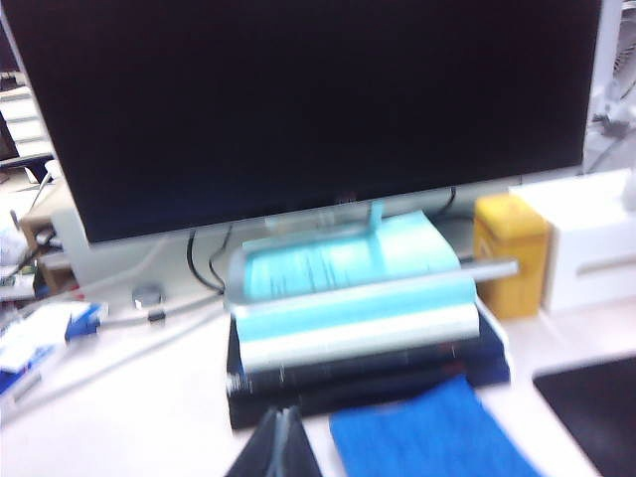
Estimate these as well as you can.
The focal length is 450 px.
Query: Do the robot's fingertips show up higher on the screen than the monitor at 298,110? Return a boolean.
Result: False
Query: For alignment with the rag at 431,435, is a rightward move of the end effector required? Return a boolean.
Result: True
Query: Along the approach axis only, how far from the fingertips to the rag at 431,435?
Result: 204 mm
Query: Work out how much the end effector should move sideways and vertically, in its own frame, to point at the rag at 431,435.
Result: Right 105 mm; down 297 mm
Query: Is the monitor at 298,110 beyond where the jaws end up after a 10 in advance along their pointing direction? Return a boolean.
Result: True
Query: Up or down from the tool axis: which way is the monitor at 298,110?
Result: Down
